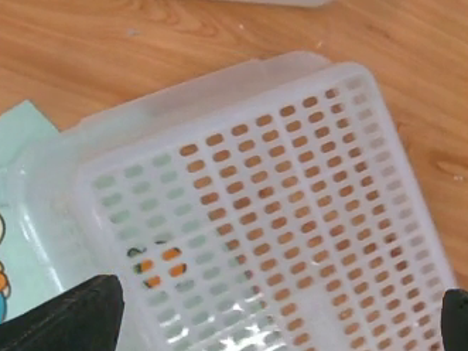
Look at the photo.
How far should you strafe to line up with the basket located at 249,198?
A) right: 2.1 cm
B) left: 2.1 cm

B

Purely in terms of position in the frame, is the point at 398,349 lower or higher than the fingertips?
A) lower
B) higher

A

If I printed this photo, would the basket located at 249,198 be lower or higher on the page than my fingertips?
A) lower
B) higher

B

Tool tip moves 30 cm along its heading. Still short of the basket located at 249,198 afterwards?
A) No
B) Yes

A

